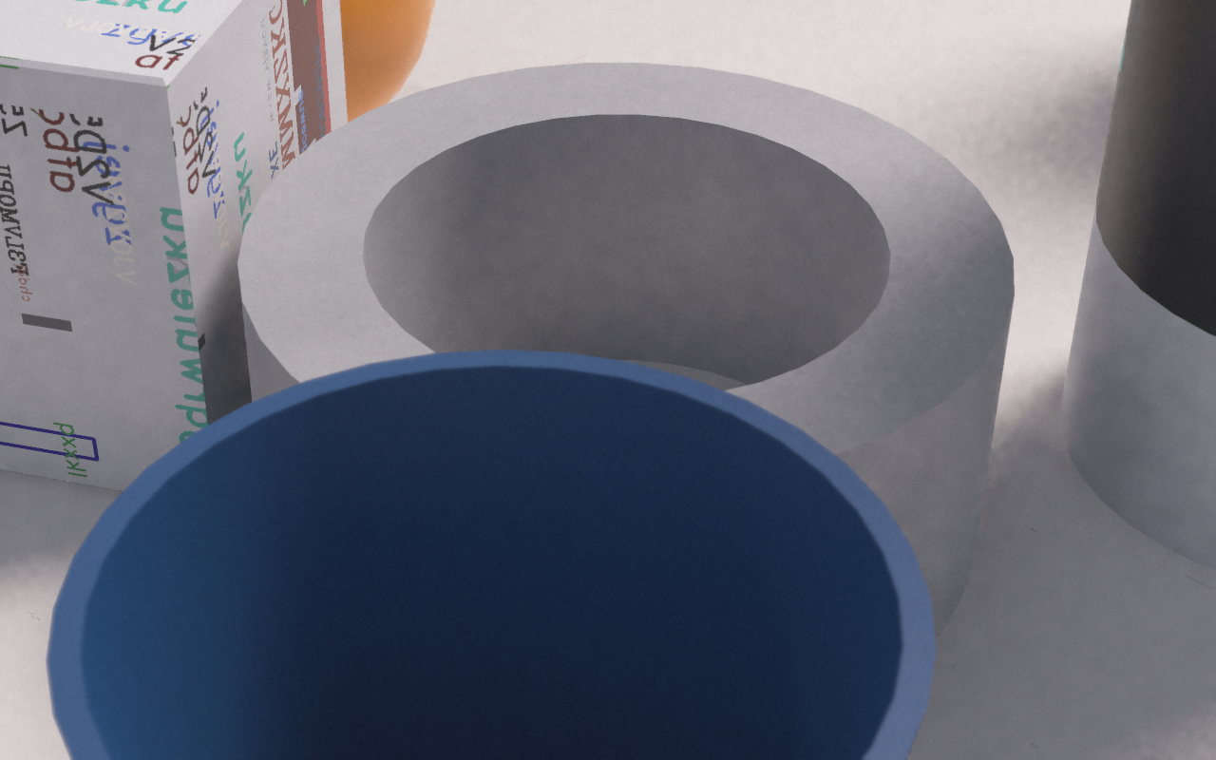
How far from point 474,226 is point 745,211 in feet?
0.143

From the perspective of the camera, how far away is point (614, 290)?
0.356 meters

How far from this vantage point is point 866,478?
27.2 centimetres

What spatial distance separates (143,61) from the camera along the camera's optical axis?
29.0 cm

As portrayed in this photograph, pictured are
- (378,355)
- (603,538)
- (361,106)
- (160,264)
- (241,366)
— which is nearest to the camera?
(603,538)

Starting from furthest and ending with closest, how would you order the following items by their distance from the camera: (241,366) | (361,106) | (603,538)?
(361,106), (241,366), (603,538)

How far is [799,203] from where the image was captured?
332 millimetres

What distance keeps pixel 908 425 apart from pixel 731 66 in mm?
195

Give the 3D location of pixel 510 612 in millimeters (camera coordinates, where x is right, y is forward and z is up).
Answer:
(-11, 242, -27)

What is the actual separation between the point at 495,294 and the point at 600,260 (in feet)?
0.061

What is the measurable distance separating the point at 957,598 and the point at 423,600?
10.4 centimetres

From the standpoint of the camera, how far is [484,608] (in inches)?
9.51

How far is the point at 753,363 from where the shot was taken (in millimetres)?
355

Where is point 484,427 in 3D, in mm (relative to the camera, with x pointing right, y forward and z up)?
(-14, 231, -5)

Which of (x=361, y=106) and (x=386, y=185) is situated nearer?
(x=386, y=185)

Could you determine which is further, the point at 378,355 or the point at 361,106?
the point at 361,106

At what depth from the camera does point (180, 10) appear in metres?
0.302

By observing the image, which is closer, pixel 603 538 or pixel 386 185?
pixel 603 538

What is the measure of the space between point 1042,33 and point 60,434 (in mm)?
243

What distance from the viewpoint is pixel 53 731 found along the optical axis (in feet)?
0.955

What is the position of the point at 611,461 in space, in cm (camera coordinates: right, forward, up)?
(0.0, 23.1, -0.9)

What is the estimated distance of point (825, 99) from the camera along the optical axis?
34.1 centimetres
